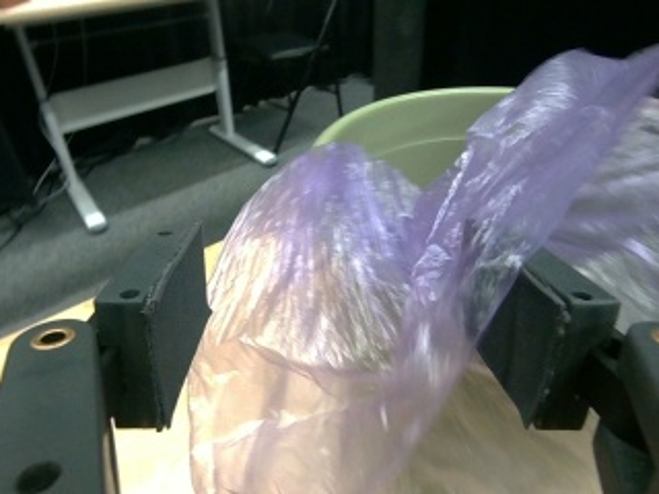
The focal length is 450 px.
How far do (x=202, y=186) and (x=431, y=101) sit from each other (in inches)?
65.96

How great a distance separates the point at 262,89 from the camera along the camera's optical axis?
2371 millimetres

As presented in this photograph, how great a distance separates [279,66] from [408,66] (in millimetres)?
1028

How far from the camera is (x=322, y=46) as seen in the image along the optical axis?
1.937m

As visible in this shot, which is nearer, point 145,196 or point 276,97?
point 145,196

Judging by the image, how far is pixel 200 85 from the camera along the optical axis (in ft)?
6.524

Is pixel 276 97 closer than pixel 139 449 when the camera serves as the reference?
No

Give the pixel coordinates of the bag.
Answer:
[344,309]

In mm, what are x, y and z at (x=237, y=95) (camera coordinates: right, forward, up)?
(-481, 2296, 792)

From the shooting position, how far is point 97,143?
1959 millimetres

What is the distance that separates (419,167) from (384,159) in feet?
0.100

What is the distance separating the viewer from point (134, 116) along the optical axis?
80.24 inches

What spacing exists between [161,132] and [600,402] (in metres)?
2.371

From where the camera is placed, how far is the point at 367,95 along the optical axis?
2.559m

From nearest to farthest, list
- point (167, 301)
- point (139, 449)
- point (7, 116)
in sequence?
point (167, 301) → point (139, 449) → point (7, 116)

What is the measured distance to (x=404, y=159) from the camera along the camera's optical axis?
0.290 meters

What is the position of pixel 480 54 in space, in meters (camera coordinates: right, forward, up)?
(0.500, 1.519, 0.642)

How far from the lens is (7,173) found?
4.647 ft
